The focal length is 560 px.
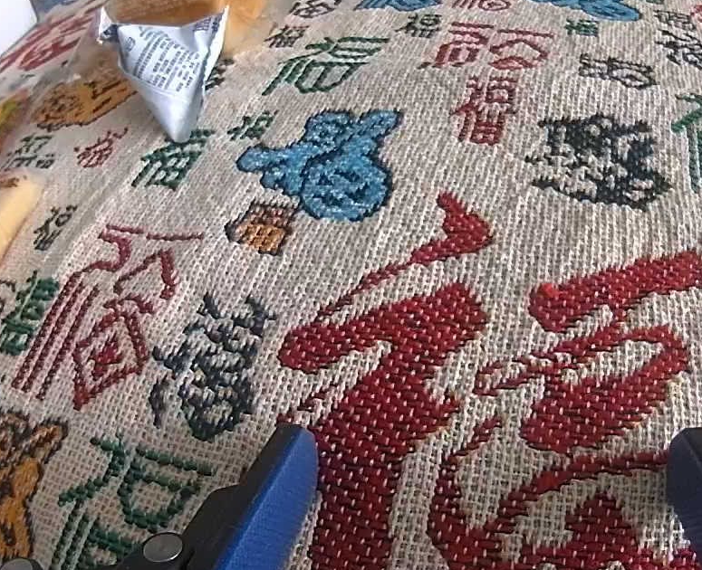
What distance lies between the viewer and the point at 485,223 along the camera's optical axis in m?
0.16

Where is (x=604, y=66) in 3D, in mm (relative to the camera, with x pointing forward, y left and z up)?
(204, -102, 93)

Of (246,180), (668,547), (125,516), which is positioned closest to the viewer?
(668,547)

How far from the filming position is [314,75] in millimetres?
226

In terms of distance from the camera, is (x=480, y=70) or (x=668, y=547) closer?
(x=668, y=547)

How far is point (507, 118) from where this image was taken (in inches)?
7.38

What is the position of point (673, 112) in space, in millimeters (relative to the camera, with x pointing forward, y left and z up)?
(171, -114, 64)

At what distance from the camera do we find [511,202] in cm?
16.2

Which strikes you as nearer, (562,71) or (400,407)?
(400,407)

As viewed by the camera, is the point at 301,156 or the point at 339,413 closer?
the point at 339,413

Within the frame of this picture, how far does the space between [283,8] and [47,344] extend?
199 mm

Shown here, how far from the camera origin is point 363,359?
137mm

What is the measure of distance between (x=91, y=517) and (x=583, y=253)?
0.15m

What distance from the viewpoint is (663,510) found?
3.83 inches

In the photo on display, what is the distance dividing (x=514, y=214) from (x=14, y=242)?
0.639 ft

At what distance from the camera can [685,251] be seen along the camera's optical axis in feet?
0.45

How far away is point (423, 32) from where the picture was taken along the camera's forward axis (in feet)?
0.79

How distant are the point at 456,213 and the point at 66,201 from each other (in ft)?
0.53

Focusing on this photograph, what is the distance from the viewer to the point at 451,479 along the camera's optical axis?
11.4cm

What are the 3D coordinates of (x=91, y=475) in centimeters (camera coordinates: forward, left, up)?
(13.0, 7.1, -4.8)

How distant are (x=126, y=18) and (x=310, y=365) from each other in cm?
20.4

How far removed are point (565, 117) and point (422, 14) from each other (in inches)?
4.32

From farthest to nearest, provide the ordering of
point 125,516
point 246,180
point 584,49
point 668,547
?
point 584,49 > point 246,180 > point 125,516 > point 668,547
